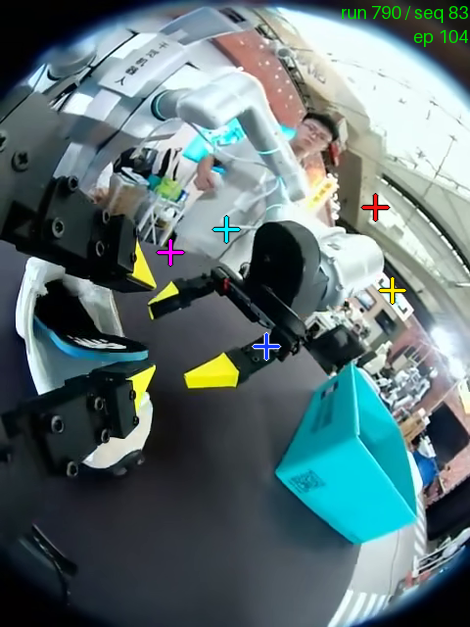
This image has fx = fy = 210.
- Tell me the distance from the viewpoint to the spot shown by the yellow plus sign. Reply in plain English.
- The image puts the spot shown by the yellow plus sign at a depth of 4901 millimetres.
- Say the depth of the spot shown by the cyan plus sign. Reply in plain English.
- The image puts the spot shown by the cyan plus sign at a depth of 886 millimetres.
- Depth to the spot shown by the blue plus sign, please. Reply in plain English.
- By my estimate, the spot shown by the blue plus sign is 171 millimetres from the camera.
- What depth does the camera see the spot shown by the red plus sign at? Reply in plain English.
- The depth at the spot shown by the red plus sign is 4381 millimetres.
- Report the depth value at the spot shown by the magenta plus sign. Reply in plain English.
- In camera coordinates, the spot shown by the magenta plus sign has a depth of 635 millimetres.
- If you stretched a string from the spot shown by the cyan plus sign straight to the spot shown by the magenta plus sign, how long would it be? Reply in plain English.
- The distance of the spot shown by the cyan plus sign from the spot shown by the magenta plus sign is about 372 millimetres.
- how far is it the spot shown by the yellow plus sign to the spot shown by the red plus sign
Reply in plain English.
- The vector from the spot shown by the yellow plus sign to the spot shown by the red plus sign has a length of 2691 millimetres.
